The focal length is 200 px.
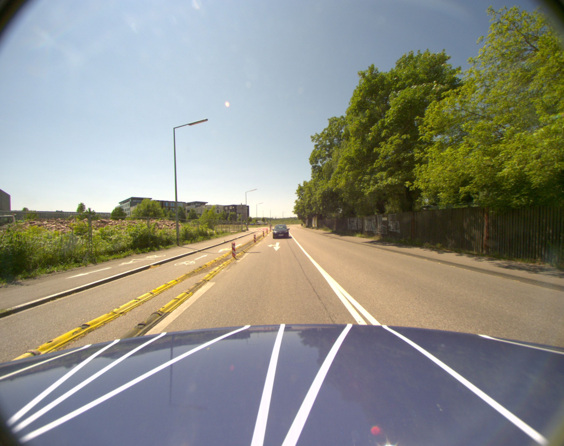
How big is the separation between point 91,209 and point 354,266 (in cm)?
6809

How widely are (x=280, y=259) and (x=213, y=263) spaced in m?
2.94

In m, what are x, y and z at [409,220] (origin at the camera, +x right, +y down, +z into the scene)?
(8.09, -0.32, 12.72)

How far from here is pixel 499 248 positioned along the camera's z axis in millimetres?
7811

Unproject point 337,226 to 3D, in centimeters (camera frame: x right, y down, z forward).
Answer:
(774, 12, 2841)

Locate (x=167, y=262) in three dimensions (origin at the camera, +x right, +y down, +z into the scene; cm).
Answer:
(-513, 168, 882)

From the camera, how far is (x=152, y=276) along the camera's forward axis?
6891 mm

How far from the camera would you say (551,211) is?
6.29 metres

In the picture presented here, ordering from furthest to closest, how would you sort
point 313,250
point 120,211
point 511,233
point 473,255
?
1. point 120,211
2. point 313,250
3. point 473,255
4. point 511,233

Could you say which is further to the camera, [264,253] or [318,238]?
[318,238]

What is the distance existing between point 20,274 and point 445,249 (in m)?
16.7

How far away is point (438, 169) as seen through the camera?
7.36 meters

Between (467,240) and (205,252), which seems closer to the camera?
(467,240)

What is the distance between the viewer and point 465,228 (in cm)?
917

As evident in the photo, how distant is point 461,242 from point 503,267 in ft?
9.16

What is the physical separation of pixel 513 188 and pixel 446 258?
329cm

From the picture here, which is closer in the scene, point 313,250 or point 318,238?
point 313,250

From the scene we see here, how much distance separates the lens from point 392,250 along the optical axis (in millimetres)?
11120

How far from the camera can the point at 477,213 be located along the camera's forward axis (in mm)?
8658

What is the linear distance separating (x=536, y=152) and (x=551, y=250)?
3.89 meters

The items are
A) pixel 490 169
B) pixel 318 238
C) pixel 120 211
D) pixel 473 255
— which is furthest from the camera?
pixel 120 211

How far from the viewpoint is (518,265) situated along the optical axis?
6.91 m

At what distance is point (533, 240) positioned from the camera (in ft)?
22.3
